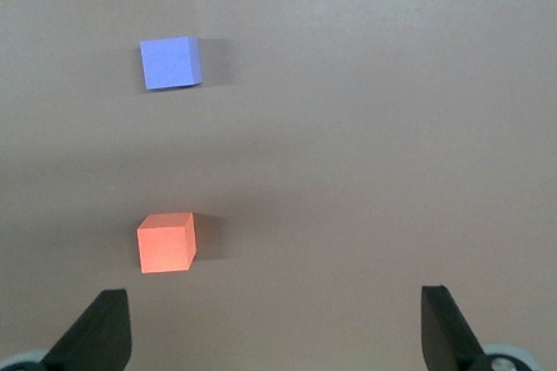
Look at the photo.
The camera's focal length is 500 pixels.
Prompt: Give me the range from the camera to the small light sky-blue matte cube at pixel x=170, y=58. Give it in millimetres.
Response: 616 millimetres

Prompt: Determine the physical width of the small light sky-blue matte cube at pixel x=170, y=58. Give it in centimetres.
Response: 7.1 centimetres

